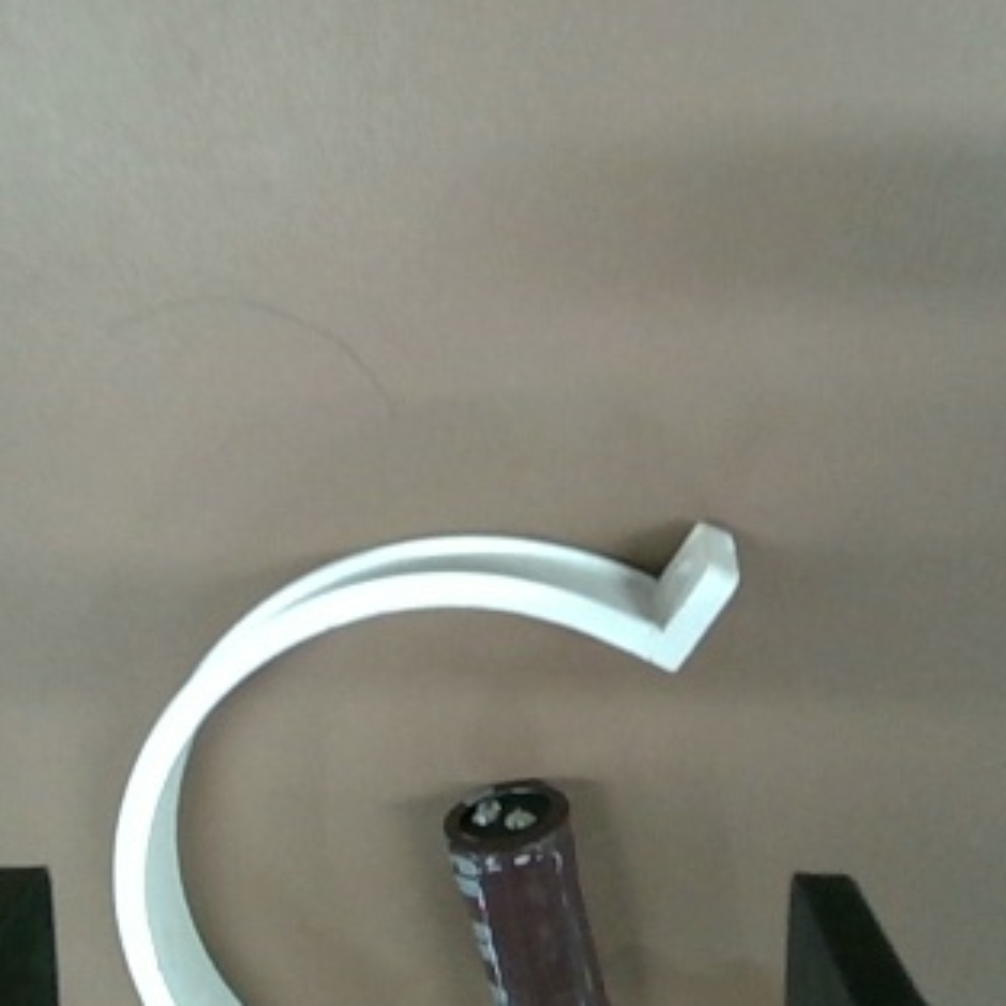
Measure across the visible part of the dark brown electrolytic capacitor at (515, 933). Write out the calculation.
True size ≈ 2.5 cm
Edge pixels: (477, 942), (587, 919)
Size in the image = sqrt((587 - 477)^2 + (942 - 919)^2) = 112 px
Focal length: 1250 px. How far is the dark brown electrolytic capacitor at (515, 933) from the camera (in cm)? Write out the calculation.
Depth = focal length * true size / size in the image = 1250 * 2.5 / 112 = 27.9 cm
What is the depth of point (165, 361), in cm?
27.4
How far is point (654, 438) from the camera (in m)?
0.274
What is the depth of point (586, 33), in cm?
25.4
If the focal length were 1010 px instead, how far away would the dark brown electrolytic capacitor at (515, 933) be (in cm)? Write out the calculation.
Depth = focal length * true size / size in the image = 1010 * 2.5 / 112 = 22.5 cm
